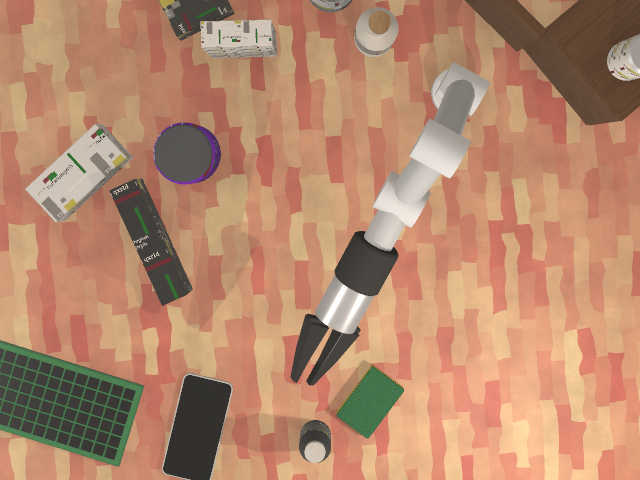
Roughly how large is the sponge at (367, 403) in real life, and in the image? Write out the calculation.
Real size ≈ 9.4 cm
Endpoints: (351, 426), (388, 376)
Size in the image = √((388 - 351)² + (426 - 376)²) = 62 px
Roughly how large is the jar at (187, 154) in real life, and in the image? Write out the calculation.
Real size ≈ 8.7 cm
Endpoints: (187, 122), (187, 183)
Size in the image = 183 - 122 = 61 px
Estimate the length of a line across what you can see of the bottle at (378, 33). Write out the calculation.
Real size ≈ 5.6 cm
Endpoints: (357, 23), (393, 41)
Size in the image = √((393 - 357)² + (41 - 23)²) = 40 px
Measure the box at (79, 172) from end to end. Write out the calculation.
Real size ≈ 14.7 cm
Endpoints: (42, 207), (115, 139)
Size in the image = √((115 - 42)² + (207 - 139)²) = 100 px
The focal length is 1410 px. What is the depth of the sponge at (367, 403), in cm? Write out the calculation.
Depth = focal length · real size / size in the image = 1410 · 9.4 / 62 = 213.8 cm
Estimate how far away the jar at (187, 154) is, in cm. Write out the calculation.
Depth = focal length · real size / size in the image = 1410 · 8.7 / 61 = 201.1 cm
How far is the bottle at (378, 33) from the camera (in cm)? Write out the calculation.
Depth = focal length · real size / size in the image = 1410 · 5.6 / 40 = 197.4 cm
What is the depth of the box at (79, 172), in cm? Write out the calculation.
Depth = focal length · real size / size in the image = 1410 · 14.7 / 100 = 207.3 cm
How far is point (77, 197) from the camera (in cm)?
206.9
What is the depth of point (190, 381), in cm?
215.4
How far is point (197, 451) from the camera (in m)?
2.159
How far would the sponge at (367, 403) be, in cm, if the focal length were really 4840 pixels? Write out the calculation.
Depth = focal length · real size / size in the image = 4840 · 9.4 / 62 = 733.8 cm
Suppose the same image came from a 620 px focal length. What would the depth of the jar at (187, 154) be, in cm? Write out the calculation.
Depth = focal length · real size / size in the image = 620 · 8.7 / 61 = 88.4 cm
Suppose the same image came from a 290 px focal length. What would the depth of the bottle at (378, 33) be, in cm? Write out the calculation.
Depth = focal length · real size / size in the image = 290 · 5.6 / 40 = 40.6 cm
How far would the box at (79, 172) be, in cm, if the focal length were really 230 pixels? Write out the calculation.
Depth = focal length · real size / size in the image = 230 · 14.7 / 100 = 33.8 cm
